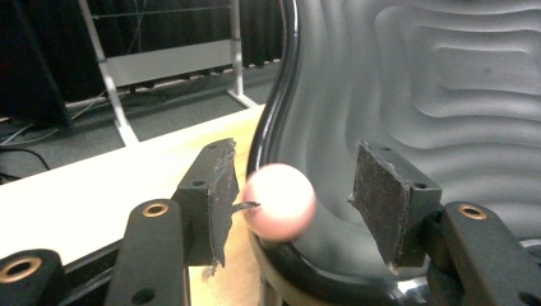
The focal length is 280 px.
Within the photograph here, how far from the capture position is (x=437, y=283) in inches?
2.70

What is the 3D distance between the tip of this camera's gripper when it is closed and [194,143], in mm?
296

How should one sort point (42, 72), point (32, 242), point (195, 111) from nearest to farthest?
point (32, 242) → point (42, 72) → point (195, 111)

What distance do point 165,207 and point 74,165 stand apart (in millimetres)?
346

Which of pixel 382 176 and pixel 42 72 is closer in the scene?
pixel 382 176

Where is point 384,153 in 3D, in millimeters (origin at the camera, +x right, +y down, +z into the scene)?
(39, 0, 95)

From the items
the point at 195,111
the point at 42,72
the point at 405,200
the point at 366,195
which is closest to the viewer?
the point at 405,200

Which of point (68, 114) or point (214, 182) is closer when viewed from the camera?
point (214, 182)

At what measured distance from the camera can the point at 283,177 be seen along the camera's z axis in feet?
0.39

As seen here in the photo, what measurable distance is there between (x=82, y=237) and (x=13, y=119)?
1.70 m

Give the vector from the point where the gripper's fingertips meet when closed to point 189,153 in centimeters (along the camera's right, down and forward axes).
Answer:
(-11.6, -0.7, 25.0)

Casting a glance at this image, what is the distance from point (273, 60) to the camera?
8.141 ft

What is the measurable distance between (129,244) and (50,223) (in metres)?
0.28

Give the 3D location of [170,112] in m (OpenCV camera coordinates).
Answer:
(-0.640, -0.259, 1.764)

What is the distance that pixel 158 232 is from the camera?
0.06m

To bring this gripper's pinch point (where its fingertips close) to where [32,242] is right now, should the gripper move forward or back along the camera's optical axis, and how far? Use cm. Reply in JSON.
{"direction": "forward", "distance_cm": 13.5}

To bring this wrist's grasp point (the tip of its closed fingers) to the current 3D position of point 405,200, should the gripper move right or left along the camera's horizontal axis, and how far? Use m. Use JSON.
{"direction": "right", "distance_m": 0.027}

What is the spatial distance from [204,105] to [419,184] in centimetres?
188.4

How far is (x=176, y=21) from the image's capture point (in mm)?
1701

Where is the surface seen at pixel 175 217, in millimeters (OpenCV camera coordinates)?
(-23, 15, 65)

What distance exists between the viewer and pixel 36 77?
120.8 cm

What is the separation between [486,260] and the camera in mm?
53

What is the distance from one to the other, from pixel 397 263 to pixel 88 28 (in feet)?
5.07

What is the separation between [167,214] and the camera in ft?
0.22

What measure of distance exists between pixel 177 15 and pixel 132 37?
0.31 meters

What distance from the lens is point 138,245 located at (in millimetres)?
57
